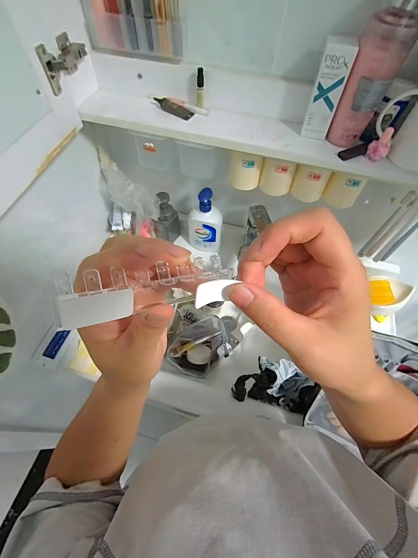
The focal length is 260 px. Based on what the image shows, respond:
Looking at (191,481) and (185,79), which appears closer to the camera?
(191,481)

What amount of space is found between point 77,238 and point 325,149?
56.8cm

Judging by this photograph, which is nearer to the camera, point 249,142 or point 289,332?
point 289,332

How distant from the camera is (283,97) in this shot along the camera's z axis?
0.458m

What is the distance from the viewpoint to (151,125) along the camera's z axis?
0.459m

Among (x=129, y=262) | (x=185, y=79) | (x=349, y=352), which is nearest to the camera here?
(x=129, y=262)

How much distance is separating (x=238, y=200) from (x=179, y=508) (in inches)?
25.63

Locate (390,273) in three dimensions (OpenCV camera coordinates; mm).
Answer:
(470, -14, 677)

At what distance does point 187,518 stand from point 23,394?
2.039ft

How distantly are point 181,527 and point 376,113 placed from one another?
0.573 meters

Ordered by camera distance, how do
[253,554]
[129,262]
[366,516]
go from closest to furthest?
[129,262]
[253,554]
[366,516]

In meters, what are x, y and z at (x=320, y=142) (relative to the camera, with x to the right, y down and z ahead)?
(0.193, -0.236, 0.451)

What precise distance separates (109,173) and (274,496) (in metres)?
0.635

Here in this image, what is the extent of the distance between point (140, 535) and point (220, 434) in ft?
0.454

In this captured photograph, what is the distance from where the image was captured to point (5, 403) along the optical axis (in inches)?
23.62

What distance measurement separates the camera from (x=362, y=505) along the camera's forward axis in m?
0.216

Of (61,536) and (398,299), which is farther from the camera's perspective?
(398,299)

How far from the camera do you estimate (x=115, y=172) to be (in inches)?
23.66

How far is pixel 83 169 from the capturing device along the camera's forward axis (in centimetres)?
59.5

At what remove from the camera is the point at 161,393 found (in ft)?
1.827

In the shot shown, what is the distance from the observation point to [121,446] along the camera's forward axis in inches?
10.23

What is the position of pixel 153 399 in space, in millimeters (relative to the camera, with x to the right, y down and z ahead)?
(-116, 252, 546)

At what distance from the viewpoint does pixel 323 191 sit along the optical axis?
0.534m
